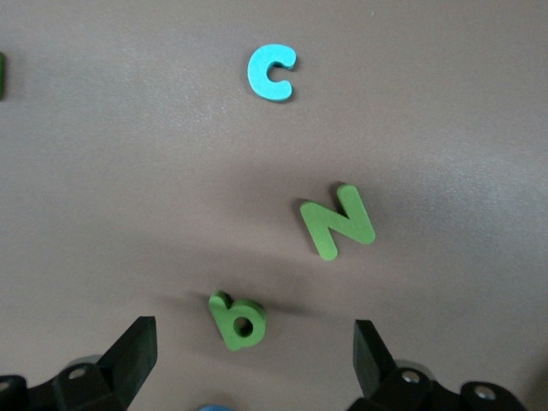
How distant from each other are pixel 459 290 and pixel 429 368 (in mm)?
49

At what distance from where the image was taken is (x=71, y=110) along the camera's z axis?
169 mm

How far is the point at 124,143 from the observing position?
0.560 feet

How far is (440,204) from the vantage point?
0.557 ft

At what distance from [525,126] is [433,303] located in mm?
100

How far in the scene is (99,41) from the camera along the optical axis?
0.534 ft

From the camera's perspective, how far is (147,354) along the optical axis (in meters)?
0.141

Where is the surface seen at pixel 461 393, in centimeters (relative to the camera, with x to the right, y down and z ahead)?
(5.4, 5.4, 9.6)

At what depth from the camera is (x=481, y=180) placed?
0.167m

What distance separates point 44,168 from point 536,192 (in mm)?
252

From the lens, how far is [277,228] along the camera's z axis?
6.89 inches

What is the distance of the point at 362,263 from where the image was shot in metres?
0.177

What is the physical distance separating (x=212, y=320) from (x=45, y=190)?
0.112 meters

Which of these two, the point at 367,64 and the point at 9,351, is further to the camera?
the point at 9,351

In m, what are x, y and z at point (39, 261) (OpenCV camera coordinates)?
(-0.128, 0.031, 0.183)

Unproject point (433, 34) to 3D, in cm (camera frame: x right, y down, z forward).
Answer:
(7.5, -8.0, 15.7)

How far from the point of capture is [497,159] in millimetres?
165

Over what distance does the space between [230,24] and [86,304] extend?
0.166m

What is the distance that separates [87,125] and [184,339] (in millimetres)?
125

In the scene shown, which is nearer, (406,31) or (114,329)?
(406,31)

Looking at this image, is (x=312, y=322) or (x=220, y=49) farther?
(x=312, y=322)
